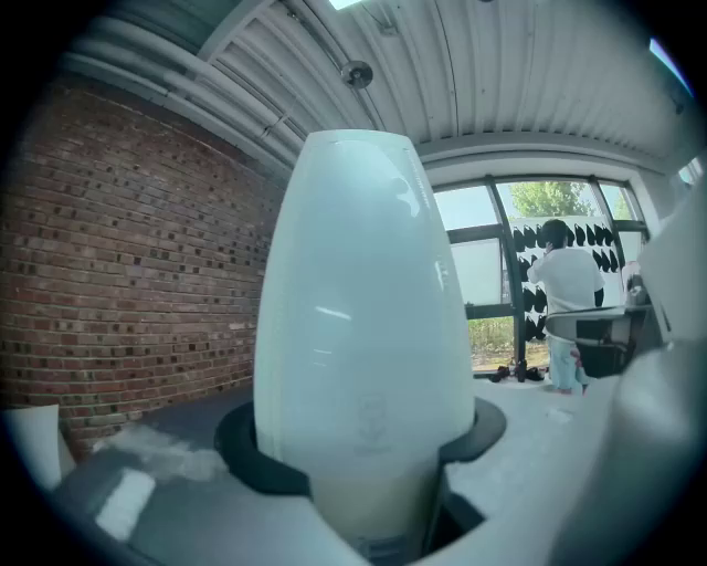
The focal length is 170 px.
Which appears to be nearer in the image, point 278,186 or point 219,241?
point 219,241

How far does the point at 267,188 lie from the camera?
1290 mm

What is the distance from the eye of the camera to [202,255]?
2.675ft

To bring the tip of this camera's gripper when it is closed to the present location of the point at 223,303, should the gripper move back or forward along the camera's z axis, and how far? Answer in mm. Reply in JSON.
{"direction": "forward", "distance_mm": 811}

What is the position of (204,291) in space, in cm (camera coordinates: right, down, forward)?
(-93.2, 3.7, 81.6)

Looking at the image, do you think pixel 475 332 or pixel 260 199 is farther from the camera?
pixel 475 332

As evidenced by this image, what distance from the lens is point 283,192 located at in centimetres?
146.3

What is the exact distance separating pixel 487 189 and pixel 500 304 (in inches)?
50.19

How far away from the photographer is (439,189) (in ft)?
5.603

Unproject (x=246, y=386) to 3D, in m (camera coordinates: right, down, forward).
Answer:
(-0.782, 0.722, 0.956)

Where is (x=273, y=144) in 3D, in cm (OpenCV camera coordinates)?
(-66.2, -112.5, 101.1)

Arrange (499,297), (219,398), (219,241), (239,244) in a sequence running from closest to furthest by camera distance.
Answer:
(219,398), (219,241), (239,244), (499,297)

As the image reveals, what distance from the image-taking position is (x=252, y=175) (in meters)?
1.136

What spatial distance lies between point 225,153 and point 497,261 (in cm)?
263.9

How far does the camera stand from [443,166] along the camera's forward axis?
55.11 inches

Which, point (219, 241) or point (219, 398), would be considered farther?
point (219, 241)

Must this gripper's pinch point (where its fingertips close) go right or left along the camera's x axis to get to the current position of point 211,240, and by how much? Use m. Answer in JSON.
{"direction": "left", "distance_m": 0.954}

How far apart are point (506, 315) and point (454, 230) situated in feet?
3.332

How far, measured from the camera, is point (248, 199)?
111.7cm

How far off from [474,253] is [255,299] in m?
2.084

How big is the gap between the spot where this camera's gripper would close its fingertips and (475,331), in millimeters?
1911

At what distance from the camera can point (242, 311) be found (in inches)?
40.91

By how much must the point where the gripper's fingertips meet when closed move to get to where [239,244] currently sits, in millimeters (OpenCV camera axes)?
(-863, -348, 942)

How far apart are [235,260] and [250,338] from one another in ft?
1.884

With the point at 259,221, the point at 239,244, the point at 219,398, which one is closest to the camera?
the point at 219,398

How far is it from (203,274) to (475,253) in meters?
2.320

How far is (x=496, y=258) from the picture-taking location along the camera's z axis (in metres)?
1.411
